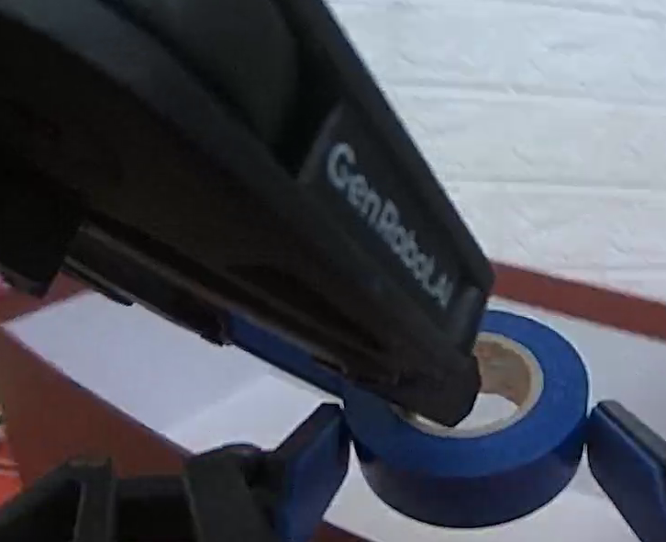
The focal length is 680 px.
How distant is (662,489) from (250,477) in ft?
0.205

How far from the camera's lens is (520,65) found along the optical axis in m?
0.499

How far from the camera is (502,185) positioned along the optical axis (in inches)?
20.77

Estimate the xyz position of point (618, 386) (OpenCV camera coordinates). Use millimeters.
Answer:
(117, 49, 262)

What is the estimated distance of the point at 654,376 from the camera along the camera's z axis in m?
0.252

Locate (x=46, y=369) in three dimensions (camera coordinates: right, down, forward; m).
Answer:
(-0.093, 0.031, 0.204)

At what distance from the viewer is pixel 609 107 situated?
506mm

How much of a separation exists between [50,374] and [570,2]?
18.06 inches

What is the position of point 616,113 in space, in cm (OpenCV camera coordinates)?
(22.5, -12.8, 50.7)

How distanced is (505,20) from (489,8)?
1.5cm

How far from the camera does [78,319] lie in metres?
0.279

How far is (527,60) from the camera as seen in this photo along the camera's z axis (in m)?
0.497

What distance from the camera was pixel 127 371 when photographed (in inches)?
12.17

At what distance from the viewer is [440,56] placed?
50.0cm

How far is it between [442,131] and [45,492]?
47.0 cm

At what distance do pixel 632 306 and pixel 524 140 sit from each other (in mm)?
288

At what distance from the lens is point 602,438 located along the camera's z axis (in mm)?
112
